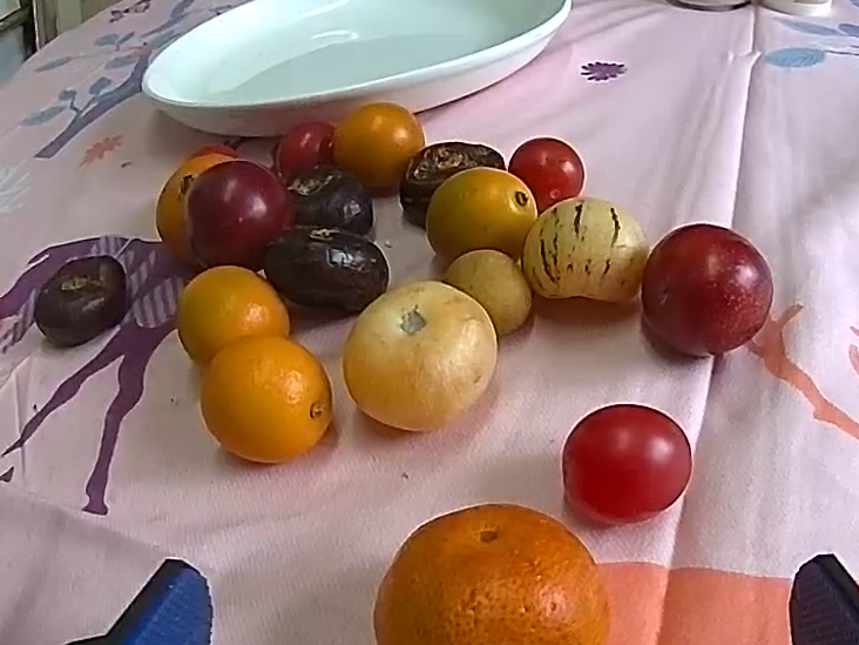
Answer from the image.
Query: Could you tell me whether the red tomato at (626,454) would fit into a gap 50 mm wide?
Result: Yes
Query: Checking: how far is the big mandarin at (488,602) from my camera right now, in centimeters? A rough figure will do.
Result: 12 cm
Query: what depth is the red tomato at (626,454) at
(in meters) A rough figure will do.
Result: 0.17 m
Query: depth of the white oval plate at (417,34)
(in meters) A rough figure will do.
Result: 0.43 m
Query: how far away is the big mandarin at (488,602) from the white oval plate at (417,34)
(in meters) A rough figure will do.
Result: 0.40 m
